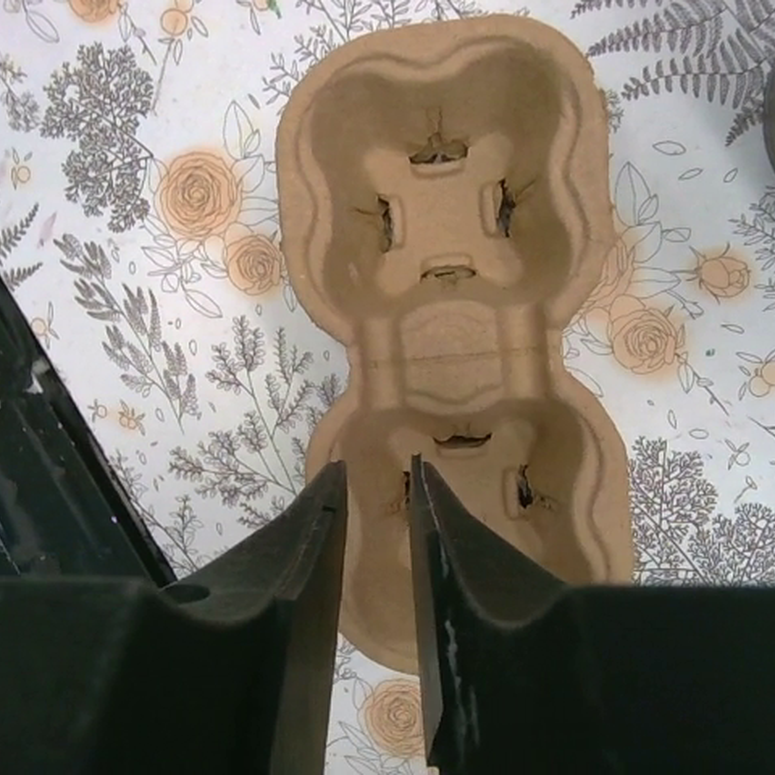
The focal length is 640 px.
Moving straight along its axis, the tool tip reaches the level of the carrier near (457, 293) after 79 mm.
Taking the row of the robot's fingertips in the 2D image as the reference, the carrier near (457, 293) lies above it.
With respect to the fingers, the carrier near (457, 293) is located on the right.
